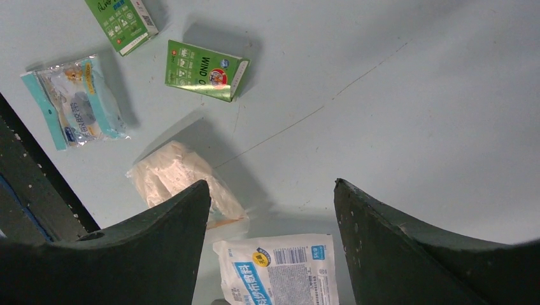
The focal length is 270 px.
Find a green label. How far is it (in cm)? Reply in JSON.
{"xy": [205, 71], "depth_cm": 20.5}
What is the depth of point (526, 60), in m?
0.18
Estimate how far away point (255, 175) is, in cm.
24.8
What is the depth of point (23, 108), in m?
0.28
